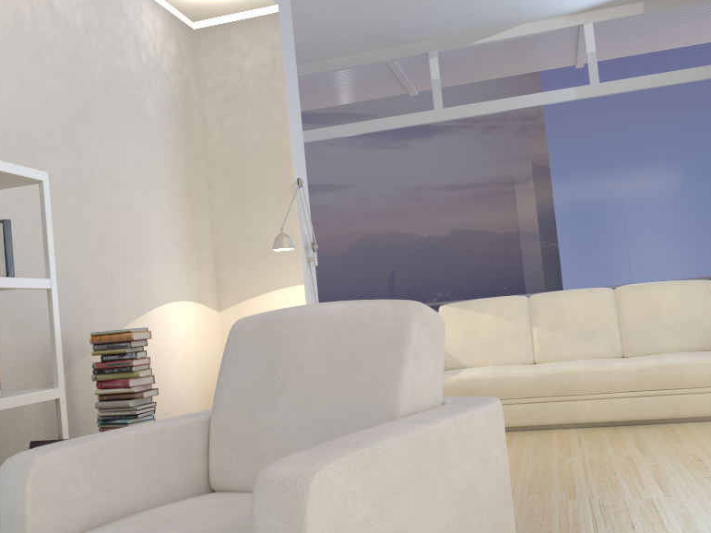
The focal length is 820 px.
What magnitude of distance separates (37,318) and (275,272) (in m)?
2.38

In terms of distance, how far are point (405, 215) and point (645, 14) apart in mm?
6366

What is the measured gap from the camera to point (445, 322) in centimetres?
593

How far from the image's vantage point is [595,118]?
26.9 ft

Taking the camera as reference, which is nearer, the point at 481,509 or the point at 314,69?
the point at 481,509

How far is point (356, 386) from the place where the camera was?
1991 mm

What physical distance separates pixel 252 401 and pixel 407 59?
284 inches

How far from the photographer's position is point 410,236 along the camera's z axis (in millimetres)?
14006

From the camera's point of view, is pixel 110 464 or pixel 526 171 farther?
pixel 526 171

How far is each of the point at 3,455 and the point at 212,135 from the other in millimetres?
3316

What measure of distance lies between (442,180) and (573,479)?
36.0 ft

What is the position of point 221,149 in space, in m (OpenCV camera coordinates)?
(-1.04, -0.91, 6.32)

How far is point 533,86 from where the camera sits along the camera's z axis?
52.6 ft

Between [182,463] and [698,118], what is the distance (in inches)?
283

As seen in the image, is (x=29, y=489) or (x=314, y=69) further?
(x=314, y=69)

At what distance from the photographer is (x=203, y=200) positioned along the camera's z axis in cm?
623

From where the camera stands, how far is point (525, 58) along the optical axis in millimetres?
9272

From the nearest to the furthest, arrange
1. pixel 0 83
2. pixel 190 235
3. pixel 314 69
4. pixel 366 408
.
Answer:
pixel 366 408 < pixel 0 83 < pixel 190 235 < pixel 314 69

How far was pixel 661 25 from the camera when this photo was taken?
863 centimetres

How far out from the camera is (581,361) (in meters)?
5.39

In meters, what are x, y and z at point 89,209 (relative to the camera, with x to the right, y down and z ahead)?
(-1.52, -0.33, 4.62)

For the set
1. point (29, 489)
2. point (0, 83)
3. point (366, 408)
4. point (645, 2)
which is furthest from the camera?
point (645, 2)

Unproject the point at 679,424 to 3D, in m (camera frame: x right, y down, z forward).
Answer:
(1.91, 0.94, 4.93)
